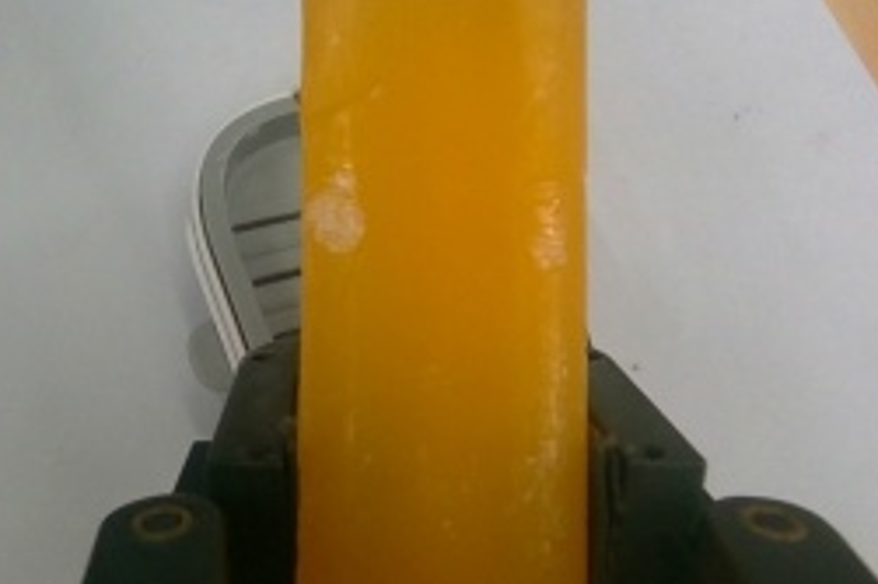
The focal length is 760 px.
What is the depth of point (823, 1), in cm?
27.6
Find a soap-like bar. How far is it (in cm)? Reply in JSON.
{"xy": [442, 85], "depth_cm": 8.0}
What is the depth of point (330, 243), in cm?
8.0
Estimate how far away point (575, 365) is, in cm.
8.1
